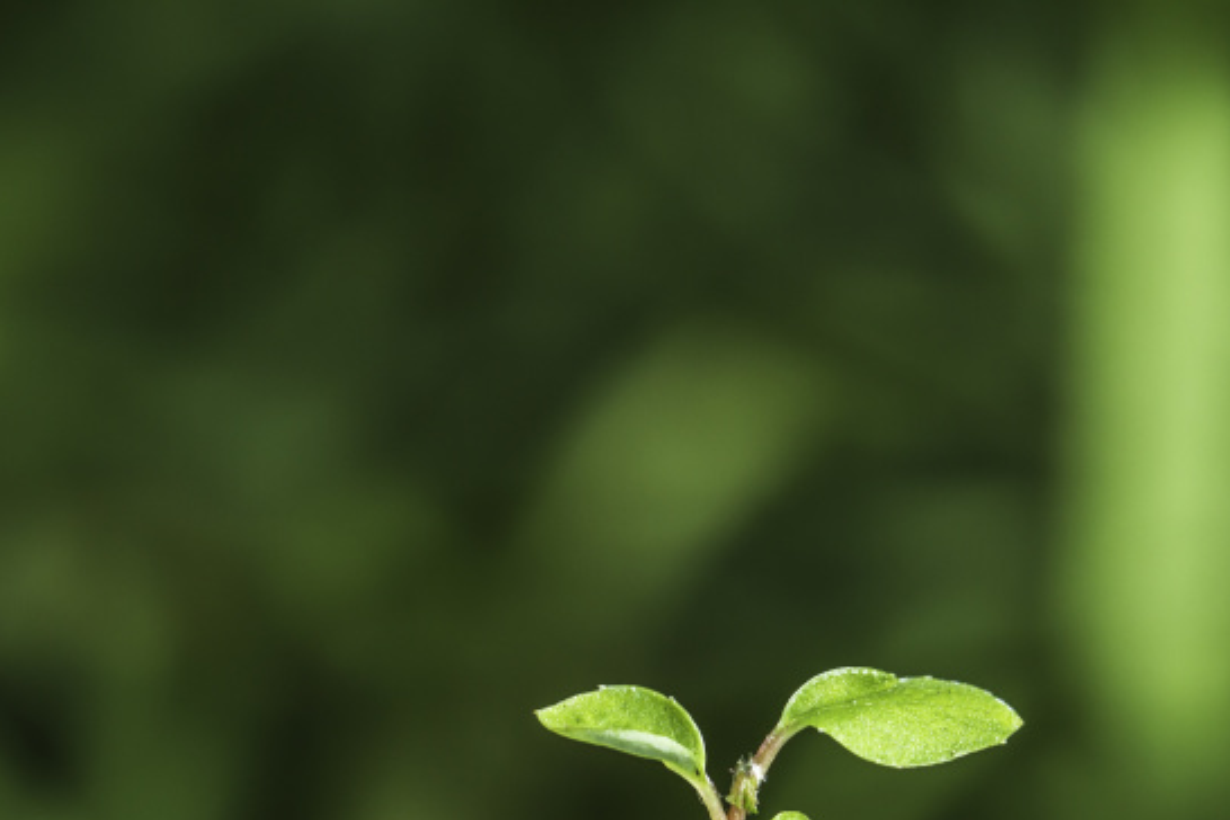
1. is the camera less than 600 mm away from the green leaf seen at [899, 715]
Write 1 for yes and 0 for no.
1
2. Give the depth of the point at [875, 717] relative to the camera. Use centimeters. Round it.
25
